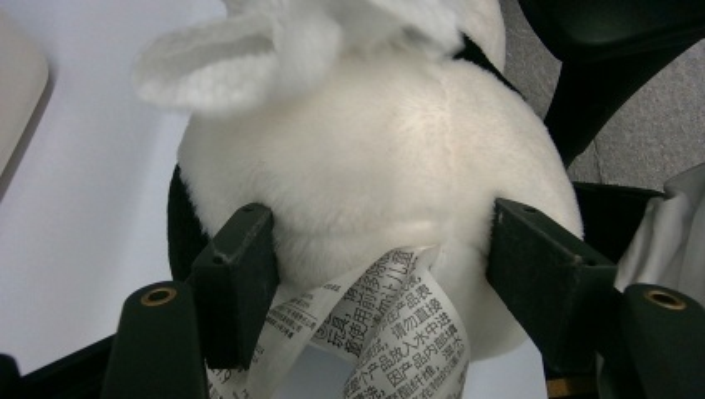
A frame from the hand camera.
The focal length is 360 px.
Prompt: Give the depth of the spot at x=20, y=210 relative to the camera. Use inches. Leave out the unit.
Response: 8.6

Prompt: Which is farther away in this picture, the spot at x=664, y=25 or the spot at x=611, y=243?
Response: spot at x=611, y=243

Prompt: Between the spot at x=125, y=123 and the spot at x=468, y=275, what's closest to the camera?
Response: spot at x=468, y=275

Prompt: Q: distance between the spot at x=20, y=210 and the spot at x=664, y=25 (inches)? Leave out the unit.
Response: 16.5

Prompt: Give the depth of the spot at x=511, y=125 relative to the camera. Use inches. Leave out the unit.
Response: 4.7

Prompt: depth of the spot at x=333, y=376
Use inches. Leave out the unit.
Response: 7.3

